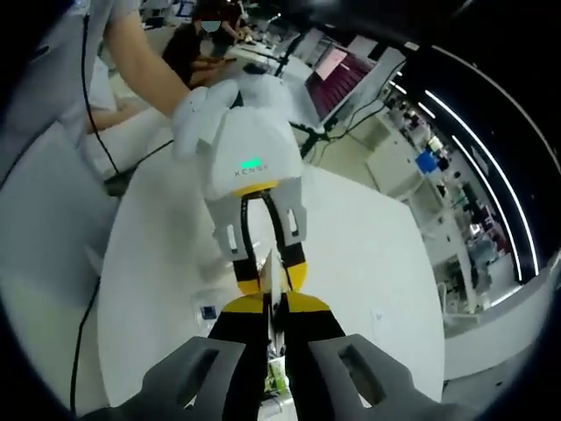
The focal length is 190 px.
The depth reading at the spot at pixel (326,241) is 0.436 m.
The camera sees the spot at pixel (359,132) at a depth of 2.984 m.
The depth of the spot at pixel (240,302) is 0.094 m.
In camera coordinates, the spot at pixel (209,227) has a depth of 0.326 m.
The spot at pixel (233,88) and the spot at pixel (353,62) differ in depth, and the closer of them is the spot at pixel (233,88).
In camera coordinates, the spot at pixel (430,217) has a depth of 1.323 m.
